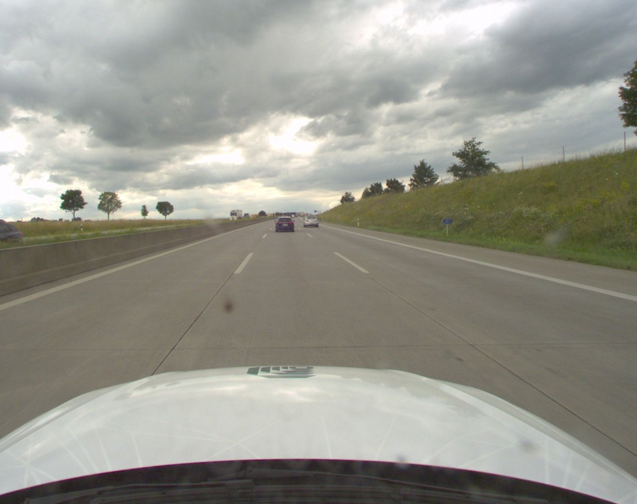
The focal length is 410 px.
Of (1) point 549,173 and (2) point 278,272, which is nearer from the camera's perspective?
(2) point 278,272

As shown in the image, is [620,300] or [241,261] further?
[241,261]

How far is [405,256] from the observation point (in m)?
15.0

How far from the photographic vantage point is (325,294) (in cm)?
787

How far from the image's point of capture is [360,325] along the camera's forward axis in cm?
566

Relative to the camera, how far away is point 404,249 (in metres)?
17.7

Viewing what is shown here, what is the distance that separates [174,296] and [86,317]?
6.03ft

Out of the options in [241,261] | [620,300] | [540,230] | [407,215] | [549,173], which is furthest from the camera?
[407,215]

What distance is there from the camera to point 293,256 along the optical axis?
15.2 metres

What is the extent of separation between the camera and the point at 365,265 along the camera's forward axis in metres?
12.3

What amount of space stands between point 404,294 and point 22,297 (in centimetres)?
733

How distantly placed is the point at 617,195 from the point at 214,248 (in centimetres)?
1887

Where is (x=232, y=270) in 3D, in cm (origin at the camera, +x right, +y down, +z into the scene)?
(-246, 49, 1128)

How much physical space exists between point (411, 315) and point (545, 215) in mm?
19366

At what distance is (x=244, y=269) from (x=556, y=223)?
16.4m

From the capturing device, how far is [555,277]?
10070 mm

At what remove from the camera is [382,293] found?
317 inches

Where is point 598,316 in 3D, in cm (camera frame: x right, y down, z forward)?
(393, 86, 641)

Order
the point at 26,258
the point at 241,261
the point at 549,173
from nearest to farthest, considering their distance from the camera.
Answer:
the point at 26,258
the point at 241,261
the point at 549,173

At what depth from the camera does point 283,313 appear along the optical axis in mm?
6366

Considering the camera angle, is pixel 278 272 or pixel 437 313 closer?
pixel 437 313

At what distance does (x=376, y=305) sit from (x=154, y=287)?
4753mm

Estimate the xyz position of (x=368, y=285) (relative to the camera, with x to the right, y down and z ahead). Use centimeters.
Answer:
(99, 67, 895)
